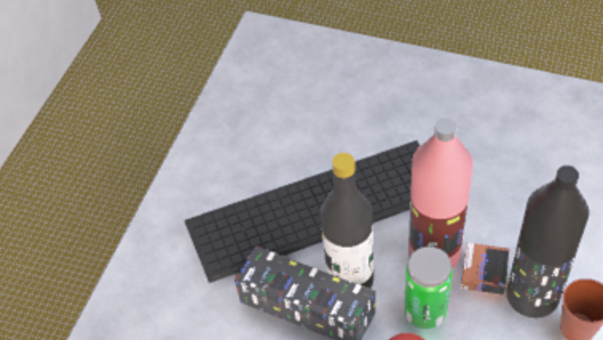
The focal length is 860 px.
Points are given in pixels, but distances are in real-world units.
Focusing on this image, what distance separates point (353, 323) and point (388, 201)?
27.4 cm

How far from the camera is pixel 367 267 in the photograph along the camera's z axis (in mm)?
1310

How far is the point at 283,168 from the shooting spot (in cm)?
154.1

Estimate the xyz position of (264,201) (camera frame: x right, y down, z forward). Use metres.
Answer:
(-0.063, 0.055, 1.476)

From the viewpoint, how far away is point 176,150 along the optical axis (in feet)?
5.198

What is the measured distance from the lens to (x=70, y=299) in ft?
6.954

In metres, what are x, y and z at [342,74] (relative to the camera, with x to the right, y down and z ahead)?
(0.079, -0.183, 1.677)

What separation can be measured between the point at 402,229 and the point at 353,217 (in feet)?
0.835

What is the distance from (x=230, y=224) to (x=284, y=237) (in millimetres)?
94

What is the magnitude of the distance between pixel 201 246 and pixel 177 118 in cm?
108.4

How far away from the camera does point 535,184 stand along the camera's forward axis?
147.8cm

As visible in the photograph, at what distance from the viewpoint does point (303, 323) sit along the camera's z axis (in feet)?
4.342

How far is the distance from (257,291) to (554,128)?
2.106ft

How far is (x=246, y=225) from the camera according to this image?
1.448m

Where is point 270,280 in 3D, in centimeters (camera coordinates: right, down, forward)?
(-4.8, 16.8, 131.5)

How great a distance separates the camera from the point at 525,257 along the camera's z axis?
1.212m

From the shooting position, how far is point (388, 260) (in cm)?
140.2
